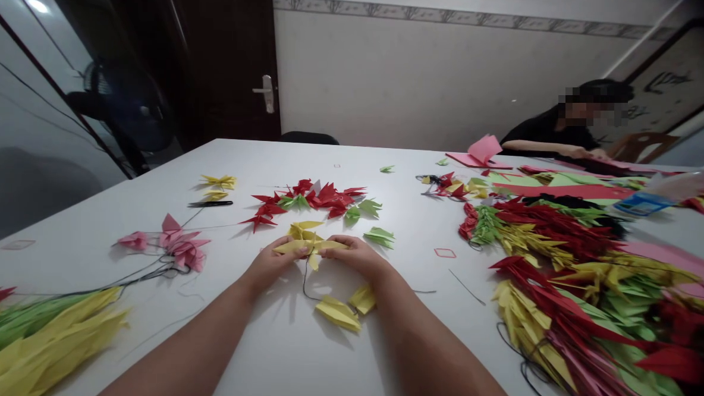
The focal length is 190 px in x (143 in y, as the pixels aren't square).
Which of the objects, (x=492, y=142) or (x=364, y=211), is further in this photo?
(x=492, y=142)

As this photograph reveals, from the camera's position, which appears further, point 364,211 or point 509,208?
point 509,208

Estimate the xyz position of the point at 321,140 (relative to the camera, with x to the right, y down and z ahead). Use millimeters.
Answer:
(-221, -543, 1316)

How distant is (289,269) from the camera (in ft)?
1.049

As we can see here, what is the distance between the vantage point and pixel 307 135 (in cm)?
137.6

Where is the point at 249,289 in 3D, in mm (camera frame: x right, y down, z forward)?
(-142, 169, 241)

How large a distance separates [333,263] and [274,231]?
0.157 metres

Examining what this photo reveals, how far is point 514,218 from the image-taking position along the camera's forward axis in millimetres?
508

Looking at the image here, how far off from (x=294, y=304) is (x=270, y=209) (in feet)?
0.851

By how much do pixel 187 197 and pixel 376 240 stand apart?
1.688 ft

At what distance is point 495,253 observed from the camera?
1.487 ft

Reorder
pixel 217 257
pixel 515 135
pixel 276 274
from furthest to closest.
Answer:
pixel 515 135, pixel 217 257, pixel 276 274

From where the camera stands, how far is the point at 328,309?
0.261 metres

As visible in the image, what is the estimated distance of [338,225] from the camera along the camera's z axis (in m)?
0.446

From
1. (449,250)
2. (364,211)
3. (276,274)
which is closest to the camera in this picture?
(276,274)

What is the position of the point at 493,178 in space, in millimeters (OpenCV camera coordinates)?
(581, -109, 895)

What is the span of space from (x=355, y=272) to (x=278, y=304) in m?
0.137

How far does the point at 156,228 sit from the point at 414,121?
2.157m

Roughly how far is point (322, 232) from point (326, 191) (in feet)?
0.554

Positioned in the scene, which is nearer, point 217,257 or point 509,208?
point 217,257

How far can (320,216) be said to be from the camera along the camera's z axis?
1.509 feet

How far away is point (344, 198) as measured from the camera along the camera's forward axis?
52.3cm

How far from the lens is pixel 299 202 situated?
18.93 inches
